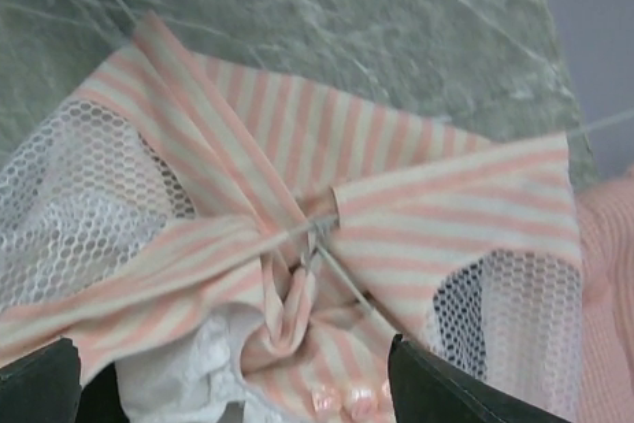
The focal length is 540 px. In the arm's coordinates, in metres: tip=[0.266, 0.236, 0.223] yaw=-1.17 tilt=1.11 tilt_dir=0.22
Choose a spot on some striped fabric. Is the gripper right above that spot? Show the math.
Striped fabric: pixel (486, 195)
Where the gripper would land: (144, 377)
Gap right in the image: about 0.199 m
Gap up in the image: about 0.114 m
Image right, in the arm's axes = (cos(yaw), sin(yaw)) = (cos(-1.17), sin(-1.17)) = (0.390, -0.921)
Image up, in the arm's axes = (-sin(yaw), cos(yaw)) = (0.921, 0.390)
Move = gap right * image right + gap up * image up = 0.199 * (0.390, -0.921) + 0.114 * (0.921, 0.390) = (0.183, -0.139) m
Target = tip + move = (0.266, 0.236) + (0.183, -0.139) = (0.449, 0.097) m
Distance to move = sqrt(0.183^2 + (-0.139)^2) = 0.230 m
Lined up (within 0.02 m)? 0.230 >= 0.02, so no
